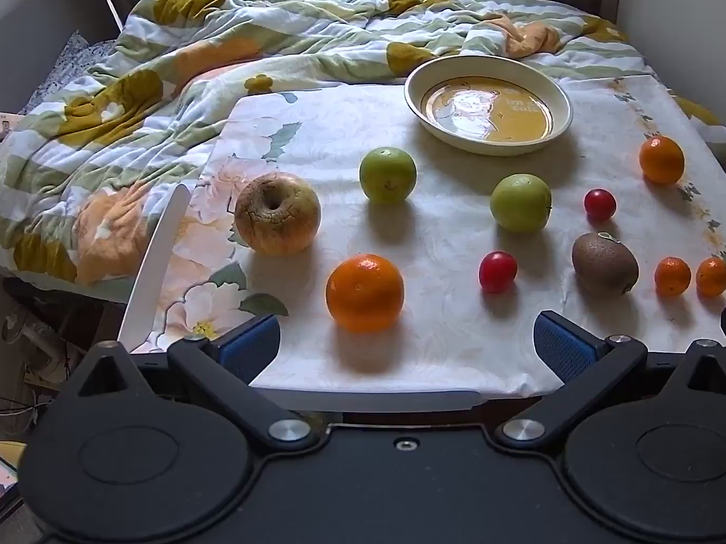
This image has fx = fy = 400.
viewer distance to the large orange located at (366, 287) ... 26.2 centimeters.
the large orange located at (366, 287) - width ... 5.4 centimeters.
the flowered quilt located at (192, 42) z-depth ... 78.0 centimeters.
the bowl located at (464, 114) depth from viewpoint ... 44.5 centimeters.
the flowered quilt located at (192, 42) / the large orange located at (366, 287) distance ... 86.0 centimeters.
